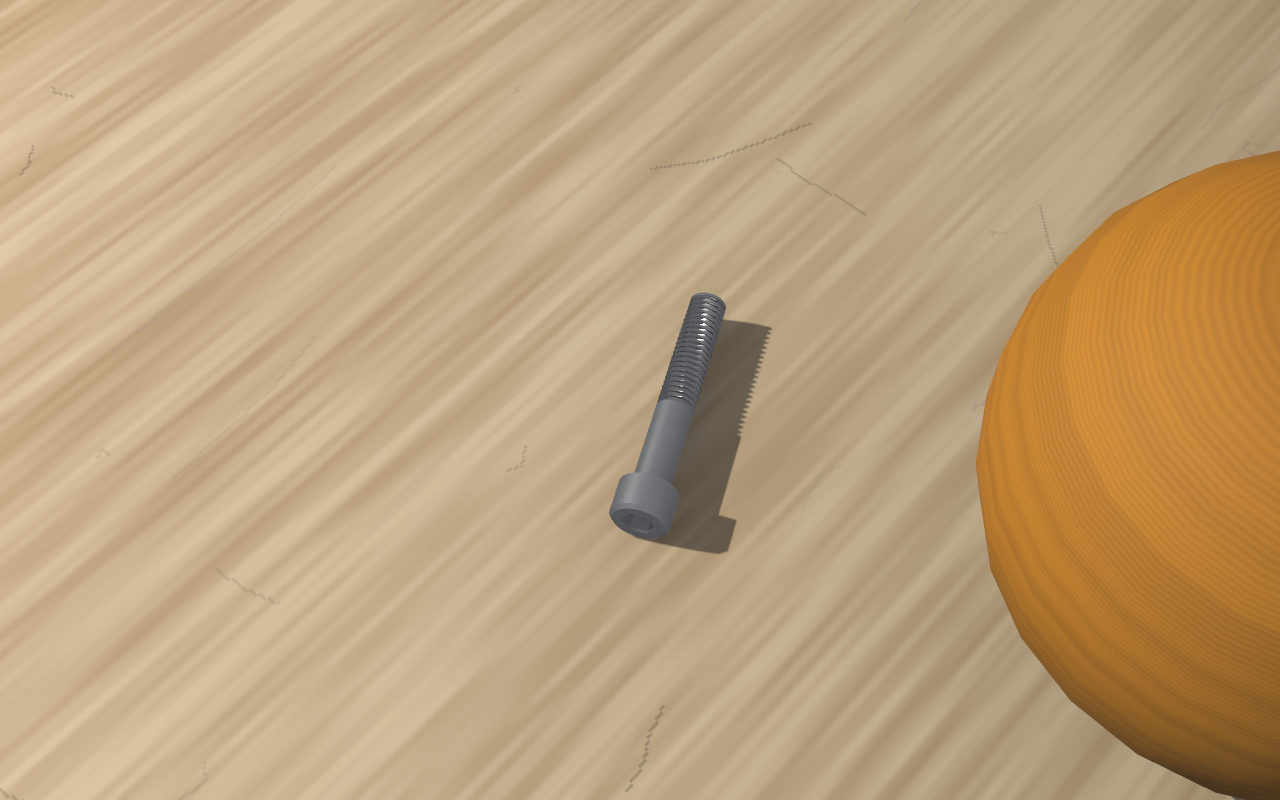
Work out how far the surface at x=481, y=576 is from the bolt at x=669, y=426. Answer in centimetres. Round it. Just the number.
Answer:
4
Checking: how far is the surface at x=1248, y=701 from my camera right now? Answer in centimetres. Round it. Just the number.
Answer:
20
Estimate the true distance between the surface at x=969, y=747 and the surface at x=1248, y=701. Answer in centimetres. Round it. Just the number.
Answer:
6
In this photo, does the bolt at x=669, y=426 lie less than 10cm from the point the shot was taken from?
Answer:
no
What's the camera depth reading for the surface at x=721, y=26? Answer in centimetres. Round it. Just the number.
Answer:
32
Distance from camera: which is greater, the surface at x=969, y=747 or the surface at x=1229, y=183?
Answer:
surface at x=969, y=747
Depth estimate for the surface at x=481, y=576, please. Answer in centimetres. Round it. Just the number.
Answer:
26
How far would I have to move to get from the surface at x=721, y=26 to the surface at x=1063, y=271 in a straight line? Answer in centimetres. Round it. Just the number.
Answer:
12
